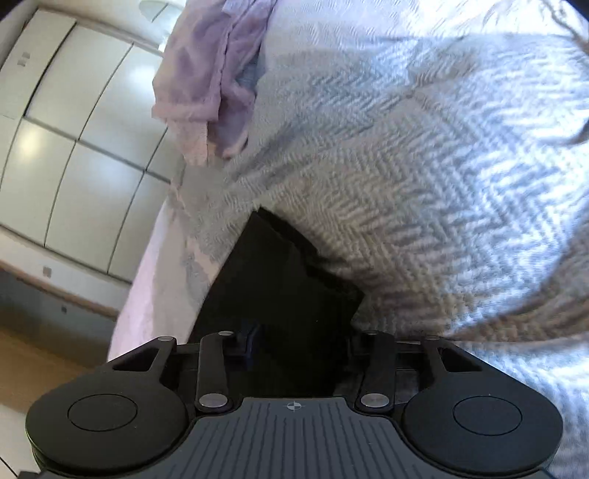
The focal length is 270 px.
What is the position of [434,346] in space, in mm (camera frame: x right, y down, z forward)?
(50, 30, 82)

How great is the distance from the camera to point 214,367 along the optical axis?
74 millimetres

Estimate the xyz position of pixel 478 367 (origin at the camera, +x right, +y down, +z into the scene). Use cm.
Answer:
(5.7, 3.3, 6.5)

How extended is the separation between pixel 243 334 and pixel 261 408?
5.0 cm

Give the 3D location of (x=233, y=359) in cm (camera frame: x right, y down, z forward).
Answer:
(-2.0, 3.6, 9.3)

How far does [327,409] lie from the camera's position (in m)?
0.055

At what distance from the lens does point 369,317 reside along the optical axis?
0.418ft

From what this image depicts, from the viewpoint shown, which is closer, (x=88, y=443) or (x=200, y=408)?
(x=88, y=443)

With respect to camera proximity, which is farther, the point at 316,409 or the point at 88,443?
the point at 316,409

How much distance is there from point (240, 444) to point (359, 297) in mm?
96

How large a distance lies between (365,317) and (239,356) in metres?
0.065

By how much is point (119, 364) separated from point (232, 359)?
0.040m

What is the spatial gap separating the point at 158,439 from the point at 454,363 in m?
0.085

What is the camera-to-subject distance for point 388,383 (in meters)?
0.064

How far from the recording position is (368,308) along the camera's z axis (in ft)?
0.421

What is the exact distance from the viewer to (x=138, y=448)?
0.038 meters

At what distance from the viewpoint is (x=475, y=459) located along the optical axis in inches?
1.30

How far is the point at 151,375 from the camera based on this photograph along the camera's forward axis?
64 mm

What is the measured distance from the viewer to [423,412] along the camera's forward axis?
0.161 ft
